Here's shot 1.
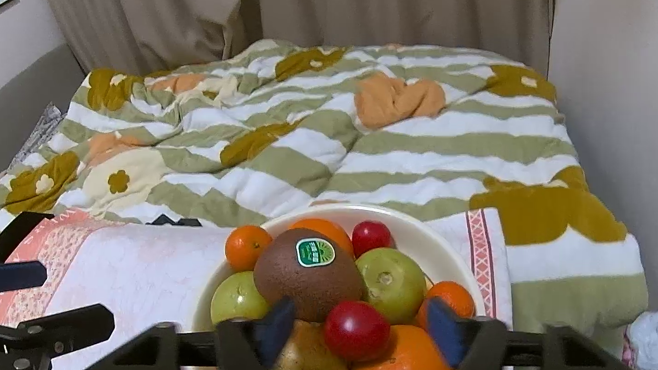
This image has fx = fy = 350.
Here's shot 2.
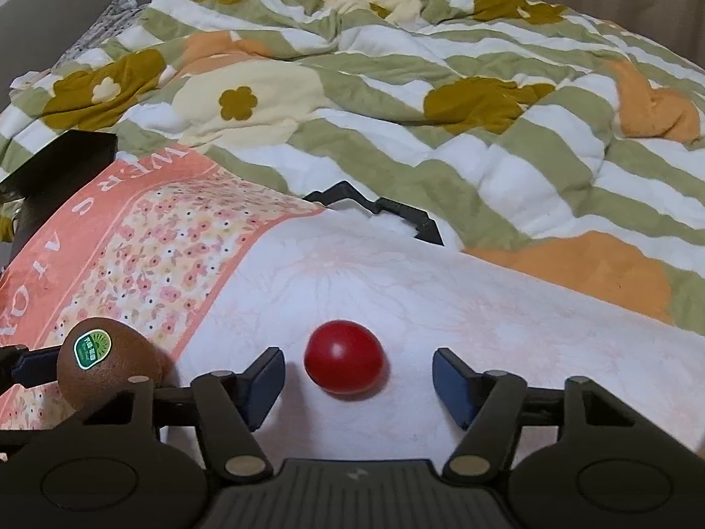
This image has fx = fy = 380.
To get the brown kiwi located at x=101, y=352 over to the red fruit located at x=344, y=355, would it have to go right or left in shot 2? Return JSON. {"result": "right"}
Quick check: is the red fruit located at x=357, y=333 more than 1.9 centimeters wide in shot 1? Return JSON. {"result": true}
